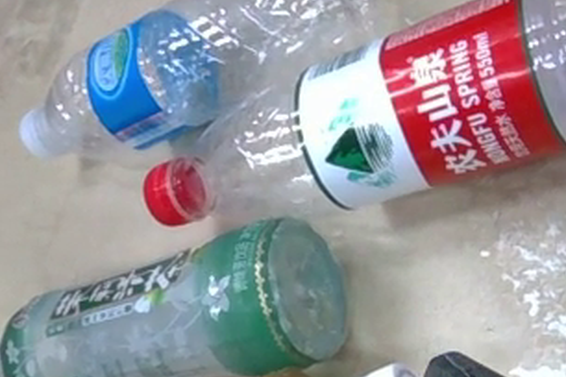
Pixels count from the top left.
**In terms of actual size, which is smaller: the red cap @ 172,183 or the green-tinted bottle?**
the red cap

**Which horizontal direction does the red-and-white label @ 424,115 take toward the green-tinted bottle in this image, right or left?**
left

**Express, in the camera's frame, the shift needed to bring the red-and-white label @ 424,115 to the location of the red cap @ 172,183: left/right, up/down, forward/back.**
left 9.2 cm / down 1.3 cm / forward 9.7 cm

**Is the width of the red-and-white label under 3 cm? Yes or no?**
no

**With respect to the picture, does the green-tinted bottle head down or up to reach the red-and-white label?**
up

